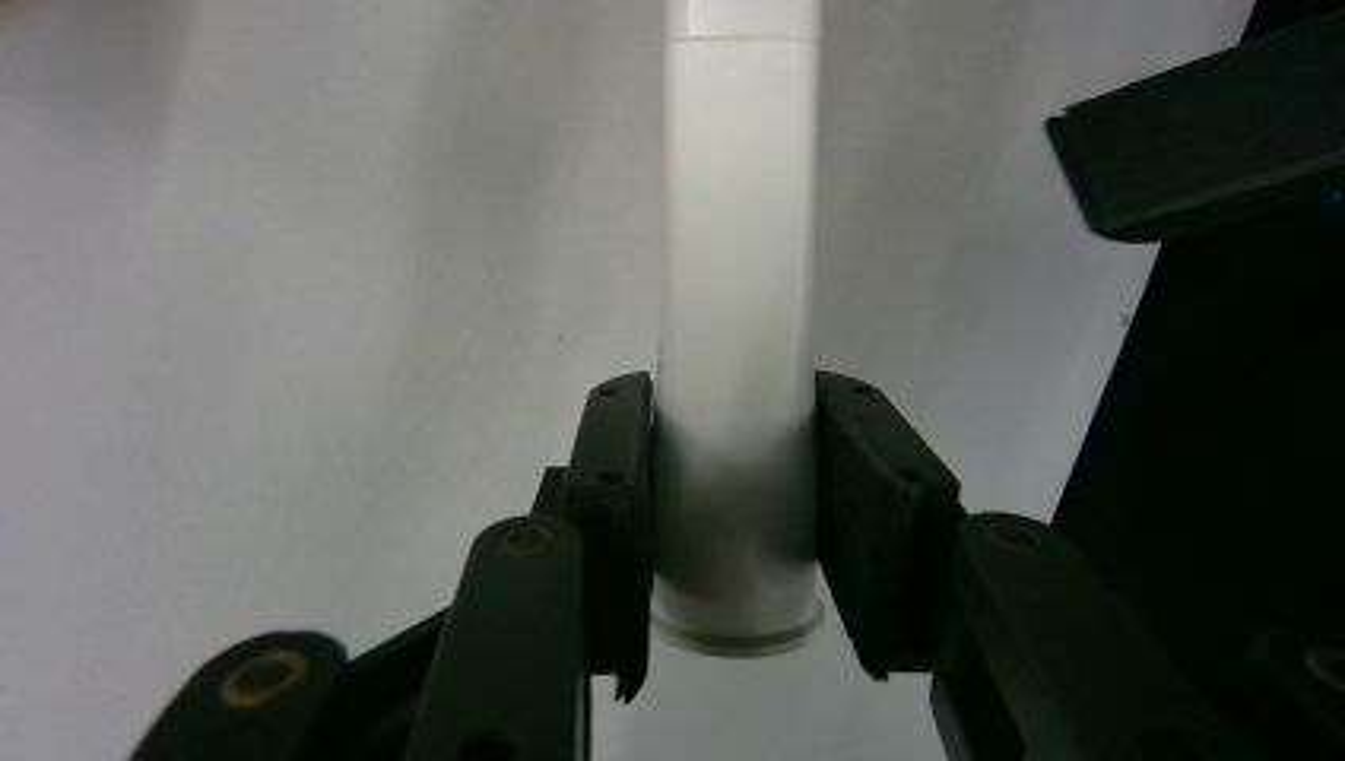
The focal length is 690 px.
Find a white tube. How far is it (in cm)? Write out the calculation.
Position in the image: (734, 467)
Edges: (664, 328), (810, 328)
Apparent size = 810 - 664 = 146 px
Physical size ≈ 1.8 cm
Distance from the camera = focal length * physical size / apparent size = 690 * 1.8 / 146 = 8.5 cm
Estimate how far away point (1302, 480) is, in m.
0.22
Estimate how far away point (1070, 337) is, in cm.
18.8
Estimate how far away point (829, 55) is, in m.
0.17
